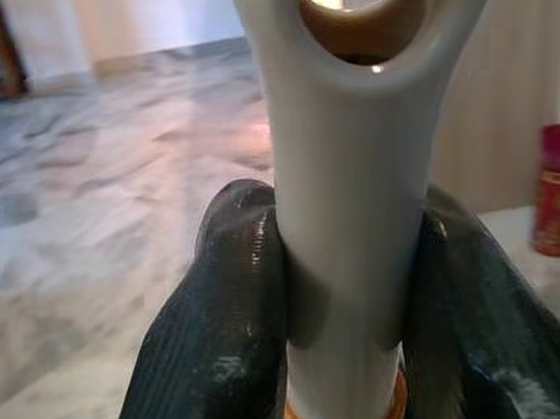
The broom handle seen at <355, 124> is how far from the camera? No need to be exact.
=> Approximately 6 centimetres.
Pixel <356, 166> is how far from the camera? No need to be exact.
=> Approximately 6 centimetres.
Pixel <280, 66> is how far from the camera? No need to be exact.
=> Approximately 6 centimetres.
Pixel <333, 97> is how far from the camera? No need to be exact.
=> Approximately 6 centimetres.
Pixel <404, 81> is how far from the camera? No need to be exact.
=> Approximately 6 centimetres.
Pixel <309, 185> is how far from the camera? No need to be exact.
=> Approximately 7 centimetres.
